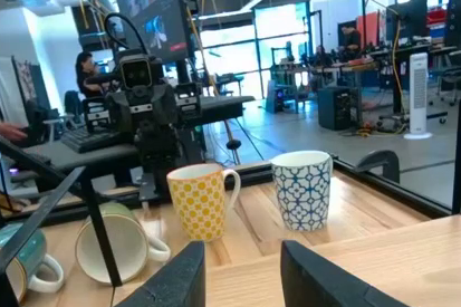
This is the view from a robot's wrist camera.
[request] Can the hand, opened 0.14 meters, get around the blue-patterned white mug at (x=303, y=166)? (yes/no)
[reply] Yes.
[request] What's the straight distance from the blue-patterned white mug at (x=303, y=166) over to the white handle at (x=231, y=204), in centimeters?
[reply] 16.7
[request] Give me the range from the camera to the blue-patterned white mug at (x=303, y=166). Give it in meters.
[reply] 0.502
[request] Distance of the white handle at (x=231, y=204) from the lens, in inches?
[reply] 24.8
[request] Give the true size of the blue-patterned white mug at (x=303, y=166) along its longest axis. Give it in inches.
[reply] 4.9
